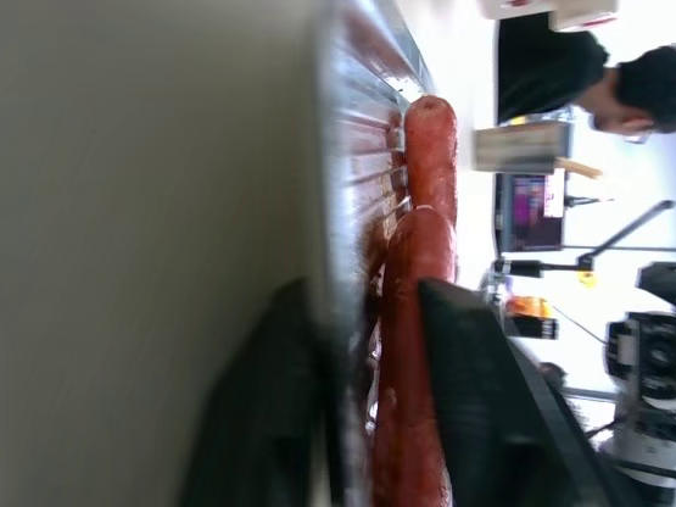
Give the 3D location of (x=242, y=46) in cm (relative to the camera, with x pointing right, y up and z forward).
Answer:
(-1.6, 3.5, 8.2)

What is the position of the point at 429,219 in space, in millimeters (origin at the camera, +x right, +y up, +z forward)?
(22, 8, 115)

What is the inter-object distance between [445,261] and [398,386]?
0.033 metres

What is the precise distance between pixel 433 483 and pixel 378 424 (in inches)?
0.54

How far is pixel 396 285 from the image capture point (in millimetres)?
103

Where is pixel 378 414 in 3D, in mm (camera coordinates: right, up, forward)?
(8, -31, 91)

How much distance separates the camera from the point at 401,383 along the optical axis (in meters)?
0.089

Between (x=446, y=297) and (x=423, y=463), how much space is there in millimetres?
30

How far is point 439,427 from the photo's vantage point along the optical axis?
0.069m

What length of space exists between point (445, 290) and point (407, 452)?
3.0cm

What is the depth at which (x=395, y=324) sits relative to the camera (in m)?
0.094

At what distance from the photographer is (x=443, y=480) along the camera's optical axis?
85 mm

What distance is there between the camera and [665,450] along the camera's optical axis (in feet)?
1.144

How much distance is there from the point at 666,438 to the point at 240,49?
0.407m

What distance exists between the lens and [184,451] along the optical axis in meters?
0.069

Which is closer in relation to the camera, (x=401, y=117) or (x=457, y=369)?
(x=457, y=369)

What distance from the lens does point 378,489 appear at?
0.090 meters

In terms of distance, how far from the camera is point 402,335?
0.091 metres

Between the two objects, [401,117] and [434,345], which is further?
[401,117]
